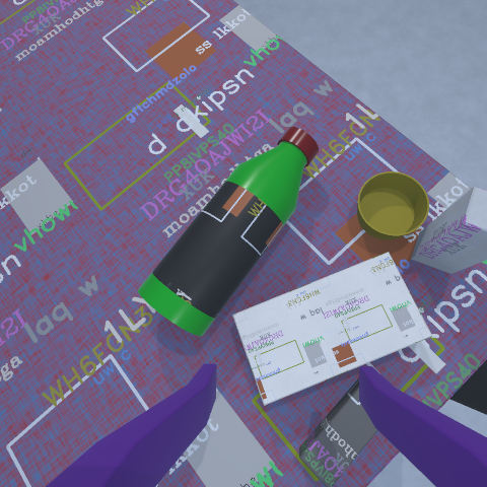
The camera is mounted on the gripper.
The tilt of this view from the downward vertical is 18°.
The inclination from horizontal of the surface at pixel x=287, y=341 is 0°.
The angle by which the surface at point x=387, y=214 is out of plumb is 90°.
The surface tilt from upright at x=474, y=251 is 0°.
